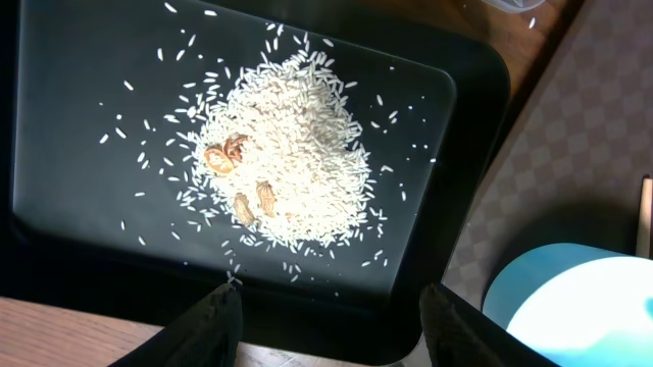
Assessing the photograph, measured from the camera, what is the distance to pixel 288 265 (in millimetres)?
219

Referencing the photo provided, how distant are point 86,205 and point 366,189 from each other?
17.5 centimetres

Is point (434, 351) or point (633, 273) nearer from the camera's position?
point (434, 351)

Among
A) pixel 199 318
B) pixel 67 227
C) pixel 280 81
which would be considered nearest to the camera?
pixel 199 318

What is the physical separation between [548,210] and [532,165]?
0.112 feet

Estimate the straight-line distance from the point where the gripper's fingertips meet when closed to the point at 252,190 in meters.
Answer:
0.116

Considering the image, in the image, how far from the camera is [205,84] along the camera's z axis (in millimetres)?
189

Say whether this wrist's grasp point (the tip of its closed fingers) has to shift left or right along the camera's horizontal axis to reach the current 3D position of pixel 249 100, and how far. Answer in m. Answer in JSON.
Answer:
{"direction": "left", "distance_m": 0.045}

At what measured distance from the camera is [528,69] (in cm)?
19.7

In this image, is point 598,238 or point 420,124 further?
point 598,238

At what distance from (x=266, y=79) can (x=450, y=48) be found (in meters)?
0.100

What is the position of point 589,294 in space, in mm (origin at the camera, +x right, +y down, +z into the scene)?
(184, 78, 231)

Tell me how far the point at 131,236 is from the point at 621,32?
32.3cm

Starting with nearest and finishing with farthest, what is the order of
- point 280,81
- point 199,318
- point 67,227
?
point 199,318
point 280,81
point 67,227

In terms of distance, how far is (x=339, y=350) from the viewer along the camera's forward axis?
19.7 cm

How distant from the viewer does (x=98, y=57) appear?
184 mm

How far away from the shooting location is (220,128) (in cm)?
19.3

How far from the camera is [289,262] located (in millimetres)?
218

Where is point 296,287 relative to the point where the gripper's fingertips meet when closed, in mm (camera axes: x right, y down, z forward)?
(-21, 36, 128)

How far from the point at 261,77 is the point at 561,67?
0.178 meters

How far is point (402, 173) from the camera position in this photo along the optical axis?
20.7cm

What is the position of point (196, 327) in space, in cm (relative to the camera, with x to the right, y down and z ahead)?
(-2.7, 2.9, 6.7)

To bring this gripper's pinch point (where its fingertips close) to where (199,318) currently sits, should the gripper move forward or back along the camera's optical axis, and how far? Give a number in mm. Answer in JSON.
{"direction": "back", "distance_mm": 25}

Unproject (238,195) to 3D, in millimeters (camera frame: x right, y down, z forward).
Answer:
(-55, 7, 201)

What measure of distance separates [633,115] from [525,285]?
0.417 ft

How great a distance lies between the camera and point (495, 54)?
0.154m

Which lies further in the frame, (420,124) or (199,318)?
(420,124)
